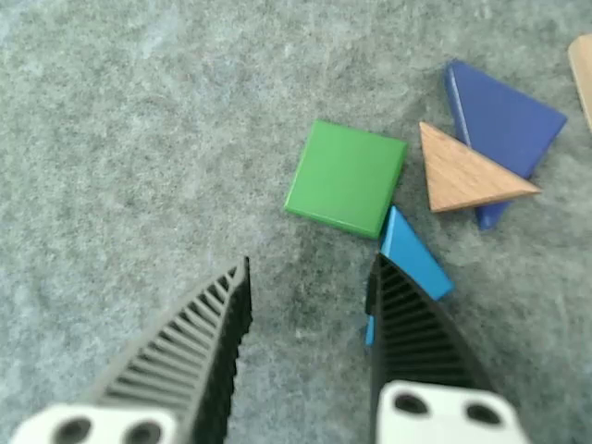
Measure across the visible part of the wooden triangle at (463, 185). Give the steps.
Real size ≈ 1.9 cm
Opposite edges: (449, 210), (481, 155)
Size in pixels = √((481 - 449)² + (210 - 155)²) = 64 px
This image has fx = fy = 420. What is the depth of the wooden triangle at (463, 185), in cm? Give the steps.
Distance = focal length × real size / size in pixels = 420 × 1.9 / 64 = 12.5 cm
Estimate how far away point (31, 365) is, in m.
0.140
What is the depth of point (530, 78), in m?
0.147
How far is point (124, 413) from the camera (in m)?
0.070
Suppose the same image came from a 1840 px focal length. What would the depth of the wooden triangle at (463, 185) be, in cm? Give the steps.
Distance = focal length × real size / size in pixels = 1840 × 1.9 / 64 = 54.6 cm
